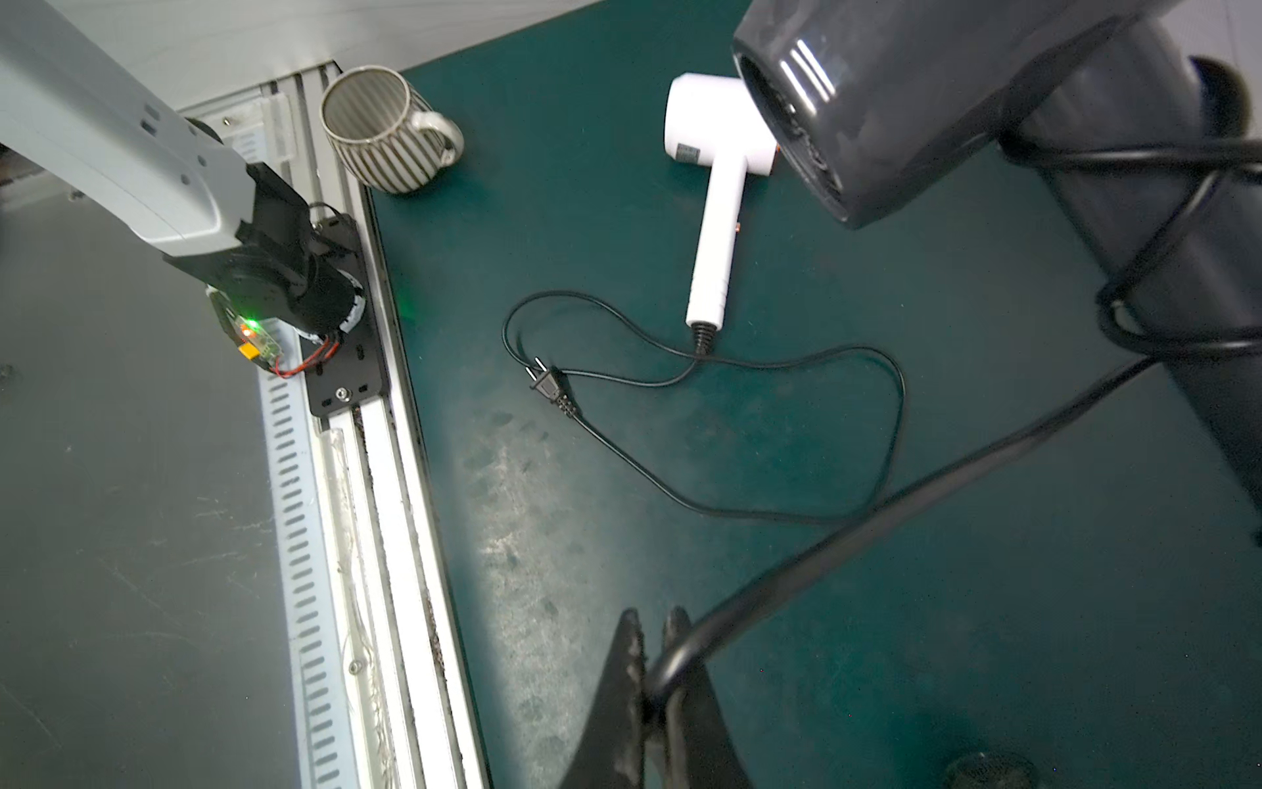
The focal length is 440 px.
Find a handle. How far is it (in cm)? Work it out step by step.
Position in the image: (707, 300)
Edges: (703, 322), (731, 151)
Apparent span = √((731 − 703)² + (322 − 151)²) = 173 px
Real span ≈ 16.1 cm
Distance = focal length × real span ÷ apparent span = 440 × 16.1 ÷ 173 = 40.9 cm
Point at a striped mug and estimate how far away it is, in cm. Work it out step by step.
Position in the image: (392, 141)
Edges: (350, 170), (418, 95)
Apparent span = √((418 − 350)² + (170 − 95)²) = 101 px
Real span ≈ 9.7 cm
Distance = focal length × real span ÷ apparent span = 440 × 9.7 ÷ 101 = 42.3 cm
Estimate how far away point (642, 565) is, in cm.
38.1
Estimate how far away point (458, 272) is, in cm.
47.0
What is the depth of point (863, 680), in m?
0.35
